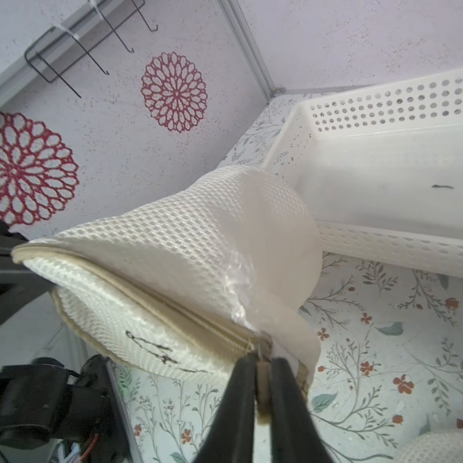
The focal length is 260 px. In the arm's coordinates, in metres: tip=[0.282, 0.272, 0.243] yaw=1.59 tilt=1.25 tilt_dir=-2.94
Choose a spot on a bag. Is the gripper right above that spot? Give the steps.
Bag: pixel (182, 247)
Where the gripper would land: (263, 374)
Gap right in the image ≈ -0.029 m
Gap up in the image ≈ 0.048 m
Image right, in the arm's axes = (cos(yaw), sin(yaw)) = (cos(1.59), sin(1.59)) = (-0.019, 1.000)
Image up, in the arm's axes = (-sin(yaw), cos(yaw)) = (-1.000, -0.019)
Move = gap right · image right + gap up · image up = -0.029 · (-0.019, 1.000) + 0.048 · (-1.000, -0.019) = (-0.047, -0.030) m
Goal = tip + move = (0.282, 0.272) + (-0.047, -0.030) = (0.235, 0.242) m
Length of the move = √((-0.047)² + (-0.030)²) = 0.056 m
Lined up (within 0.02 m)? 0.056 ≥ 0.02, so no
